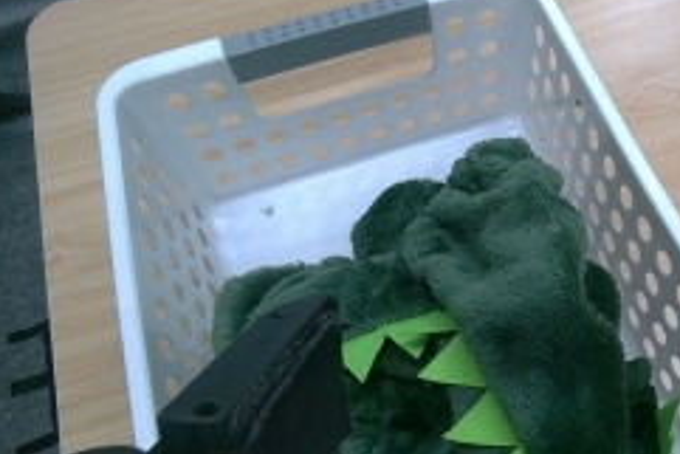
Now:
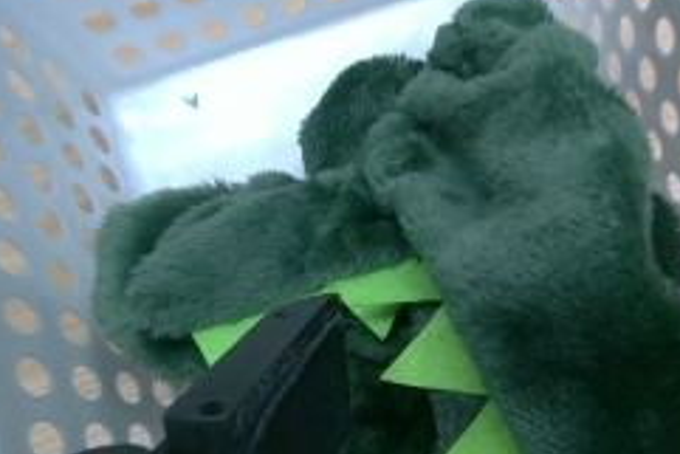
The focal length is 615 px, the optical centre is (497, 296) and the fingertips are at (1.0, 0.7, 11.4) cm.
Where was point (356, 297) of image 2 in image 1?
[398, 332]
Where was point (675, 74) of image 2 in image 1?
[617, 191]
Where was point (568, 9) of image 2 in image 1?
[548, 146]
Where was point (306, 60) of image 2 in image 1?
[353, 182]
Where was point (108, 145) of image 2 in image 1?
[207, 241]
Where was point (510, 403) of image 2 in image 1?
[500, 383]
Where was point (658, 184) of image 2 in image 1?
[612, 266]
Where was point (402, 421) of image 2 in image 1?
[425, 425]
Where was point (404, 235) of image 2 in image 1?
[432, 292]
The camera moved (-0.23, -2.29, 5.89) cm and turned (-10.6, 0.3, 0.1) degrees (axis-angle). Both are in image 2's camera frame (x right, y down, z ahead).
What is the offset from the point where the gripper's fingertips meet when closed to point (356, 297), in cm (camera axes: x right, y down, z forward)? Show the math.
Match in image 1: (398, 332)
Lens distortion: small
Without the rotation = (398, 332) rotated by (10.6, -0.3, -0.1) degrees = (394, 218)
Parallax in y = 218 - 297 = -79 px
Pixels from centre = 218 - 296 = -78 px
Depth = (focal length * move down - pixels from centre * move ahead) / parallax = (615 * (-2.29) - (-78) * 5.89) / (-79) = (-1408.35 - (-459.42)) / (-79) = -948.93 / (-79) = 12.0 cm
Right of the camera = (x - centre x) * depth / focal length = (356 - 497) * 12.0 / 615 = -2.8 cm
Down from the camera = (y - centre y) * depth / focal length = (297 - 296) * 12.0 / 615 = 0.0 cm
From the fingertips = (right, down, depth) - fingertips = (-2.8, 0.0, 12.0) - (1.0, 0.7, 11.4) = (-3.8, -0.7, 0.6) cm
Between the fingers? maybe
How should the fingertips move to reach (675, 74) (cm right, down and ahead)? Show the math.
Match in image 1: (617, 191)
Lens distortion: small
Without the rotation = (617, 191) rotated by (10.6, -0.3, -0.1) degrees = (619, 69)
Parallax in x = 619 - 675 = -56 px
Pixels from centre = 619 - 497 = 122 px
Depth = (focal length * move right - pixels from centre * move ahead) / parallax = (615 * (-0.23) - 122 * 5.89) / (-56) = (-141.45 - 718.58) / (-56) = -860.03 / (-56) = 15.4 cm
Right of the camera = (x - centre x) * depth / focal length = (675 - 497) * 15.4 / 615 = 4.5 cm
Down from the camera = (y - centre y) * depth / focal length = (74 - 296) * 15.4 / 615 = -5.6 cm
From the fingertips = (right, down, depth) - fingertips = (4.5, -5.6, 15.4) - (1.0, 0.7, 11.4) = (3.5, -6.3, 4.0) cm
Between the fingers? no
